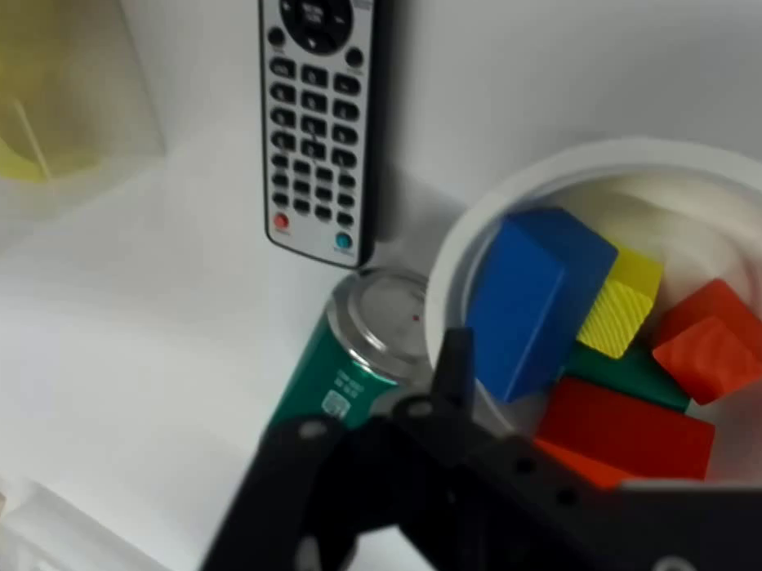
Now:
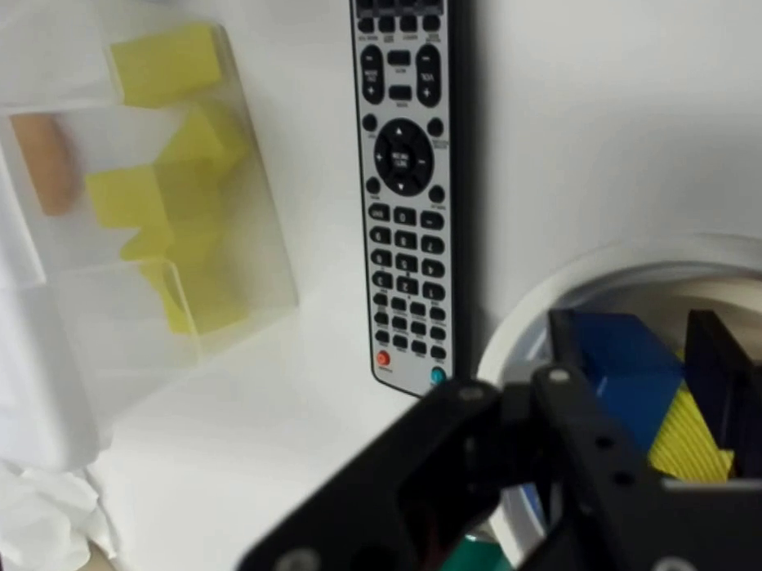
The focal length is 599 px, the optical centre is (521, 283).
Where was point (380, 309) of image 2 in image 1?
[278, 170]
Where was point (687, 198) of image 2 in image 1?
[603, 93]
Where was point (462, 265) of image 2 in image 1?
[376, 130]
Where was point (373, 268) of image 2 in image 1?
[272, 127]
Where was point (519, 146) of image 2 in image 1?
[442, 15]
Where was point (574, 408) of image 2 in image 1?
on the gripper
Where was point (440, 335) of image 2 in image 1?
[348, 202]
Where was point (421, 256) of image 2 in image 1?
[331, 121]
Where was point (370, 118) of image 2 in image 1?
out of view
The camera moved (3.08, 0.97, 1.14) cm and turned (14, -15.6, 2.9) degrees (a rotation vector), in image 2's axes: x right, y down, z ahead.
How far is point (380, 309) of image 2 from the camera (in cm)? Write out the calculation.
Same point in image 1: (278, 170)
Lens distortion: small
With the camera's turn undone = (278, 170) rotated by (-14, 15.6, -2.9) degrees = (454, 329)
Shift in x = 454 − 380 = 74 px
Pixels from centre = 454 − 521 = -67 px
Depth = (focal length × move right − pixels from centre × move ahead) / shift = (599 × 3.08 − (-67) × 1.14) / 74 = (1844.92 − (-76.38)) / 74 = 1921.3 / 74 = 26.0 cm
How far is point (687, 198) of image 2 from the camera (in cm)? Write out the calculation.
Same point in image 1: (603, 93)
Lens distortion: small
With the camera's turn undone = (603, 93) rotated by (-14, 15.6, -2.9) degrees = (766, 230)
Shift in x = 766 − 687 = 79 px
Pixels from centre = 766 − 521 = 245 px
Depth = (focal length × move right − pixels from centre × move ahead) / shift = (599 × 3.08 − 245 × 1.14) / 79 = (1844.92 − 279.3) / 79 = 1565.62 / 79 = 19.8 cm
